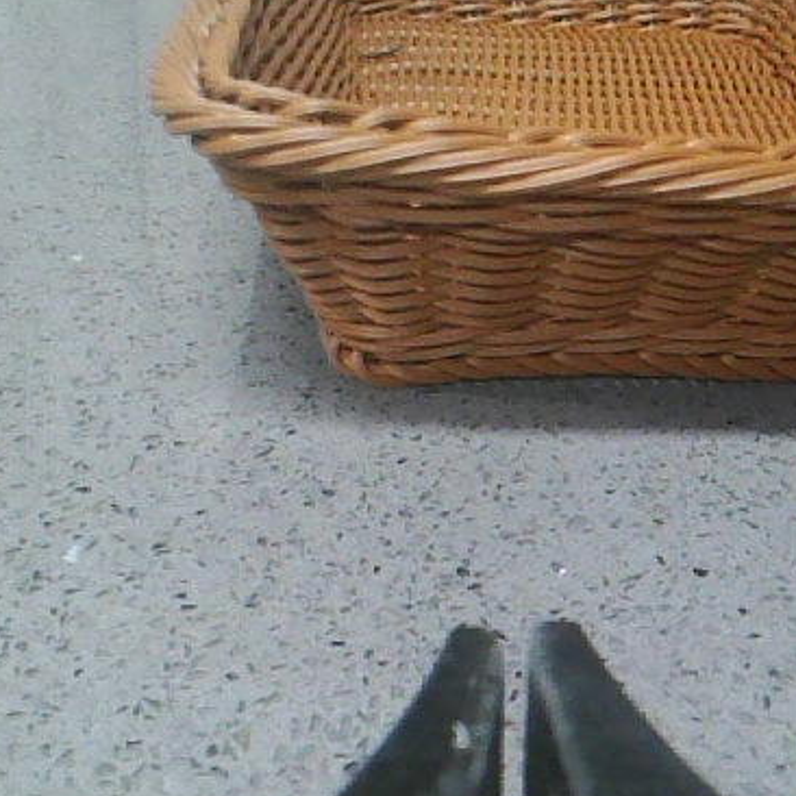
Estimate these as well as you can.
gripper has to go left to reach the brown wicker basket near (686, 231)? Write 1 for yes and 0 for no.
0
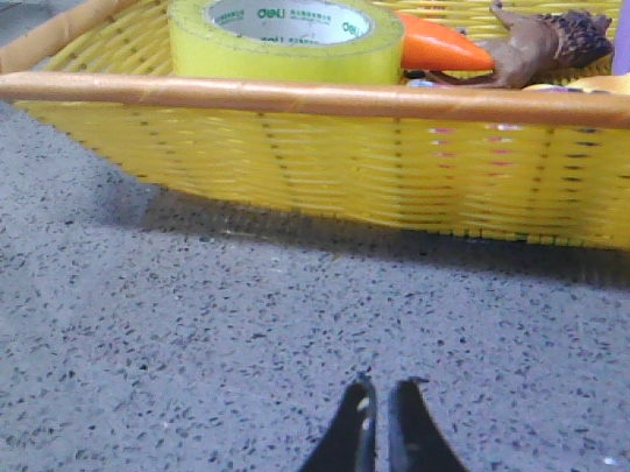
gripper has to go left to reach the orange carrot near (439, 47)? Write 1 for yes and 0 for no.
0
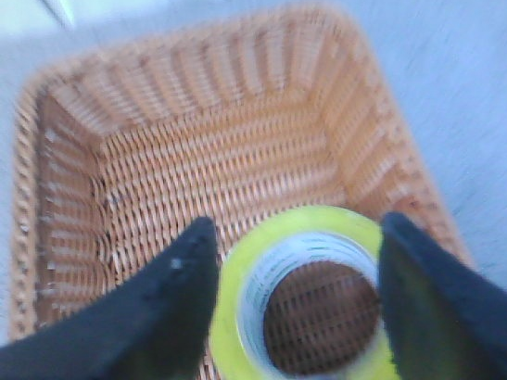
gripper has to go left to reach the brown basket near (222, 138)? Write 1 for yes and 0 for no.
1
